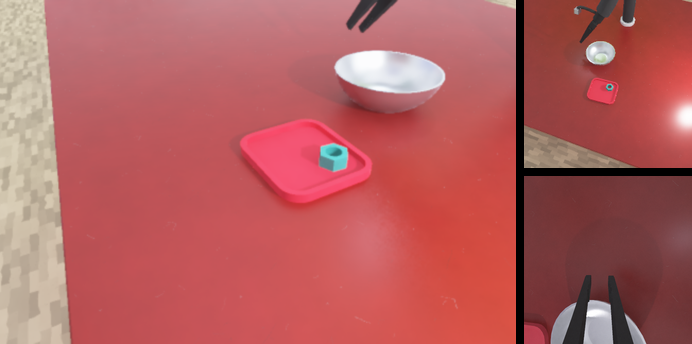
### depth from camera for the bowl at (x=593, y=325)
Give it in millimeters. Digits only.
228

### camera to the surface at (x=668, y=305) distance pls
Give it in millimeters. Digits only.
201

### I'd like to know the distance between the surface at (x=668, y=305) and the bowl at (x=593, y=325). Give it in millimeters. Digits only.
138

